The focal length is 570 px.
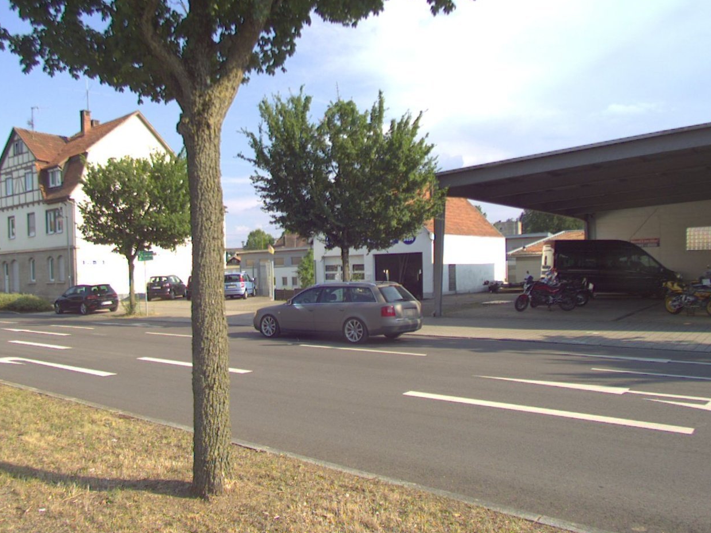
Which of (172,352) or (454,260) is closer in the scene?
(172,352)

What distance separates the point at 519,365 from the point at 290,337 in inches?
245

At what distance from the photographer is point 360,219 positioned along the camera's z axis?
17594mm

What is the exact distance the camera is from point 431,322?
1290cm

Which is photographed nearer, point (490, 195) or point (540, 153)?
point (540, 153)

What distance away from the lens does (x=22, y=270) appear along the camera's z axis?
36.9 m

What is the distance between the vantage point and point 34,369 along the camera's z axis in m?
9.71

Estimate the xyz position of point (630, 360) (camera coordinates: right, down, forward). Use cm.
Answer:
(470, 159, 1051)

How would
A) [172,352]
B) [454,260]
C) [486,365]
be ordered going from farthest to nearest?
[454,260]
[172,352]
[486,365]

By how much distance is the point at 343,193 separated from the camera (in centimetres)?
1772

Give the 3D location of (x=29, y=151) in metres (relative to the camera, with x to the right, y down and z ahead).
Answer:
(-21.43, -7.36, 35.54)

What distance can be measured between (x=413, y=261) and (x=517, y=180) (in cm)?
2182

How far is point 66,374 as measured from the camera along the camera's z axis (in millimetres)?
8987

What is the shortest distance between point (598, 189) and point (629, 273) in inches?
183

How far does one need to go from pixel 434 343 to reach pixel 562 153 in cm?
788

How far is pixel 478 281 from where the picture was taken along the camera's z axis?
3676cm

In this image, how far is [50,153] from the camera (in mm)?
37051

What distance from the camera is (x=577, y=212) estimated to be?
3305cm

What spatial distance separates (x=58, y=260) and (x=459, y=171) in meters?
26.9

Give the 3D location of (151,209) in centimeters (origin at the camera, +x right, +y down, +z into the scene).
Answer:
(-898, -244, 2441)

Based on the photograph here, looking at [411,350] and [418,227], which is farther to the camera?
[418,227]

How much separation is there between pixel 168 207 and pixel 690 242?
28.1m

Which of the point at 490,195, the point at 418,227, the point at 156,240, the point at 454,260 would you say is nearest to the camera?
the point at 418,227
